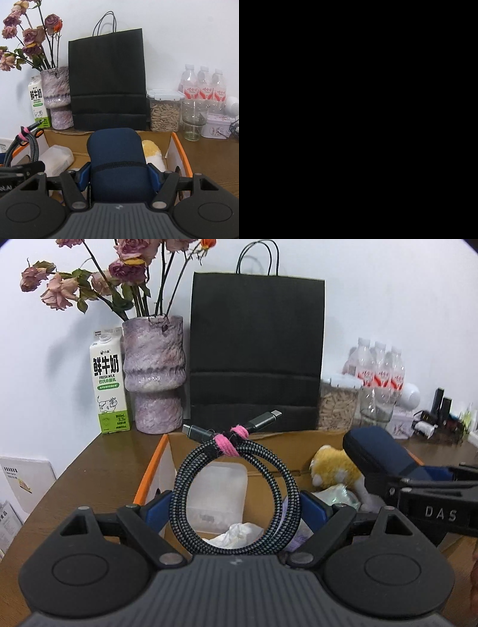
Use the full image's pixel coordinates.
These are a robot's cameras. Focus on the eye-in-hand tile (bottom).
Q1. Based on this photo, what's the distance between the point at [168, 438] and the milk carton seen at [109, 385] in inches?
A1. The distance is about 10.0 inches.

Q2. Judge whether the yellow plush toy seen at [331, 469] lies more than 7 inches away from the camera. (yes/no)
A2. yes

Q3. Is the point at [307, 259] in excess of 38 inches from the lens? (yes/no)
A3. no

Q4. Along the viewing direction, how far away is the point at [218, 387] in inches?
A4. The camera is 16.5 inches from the point at [218, 387].

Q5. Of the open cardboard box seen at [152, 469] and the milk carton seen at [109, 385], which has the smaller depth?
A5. I'd say the open cardboard box.

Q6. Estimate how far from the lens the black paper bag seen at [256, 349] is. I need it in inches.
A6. Looks like 15.5 inches.

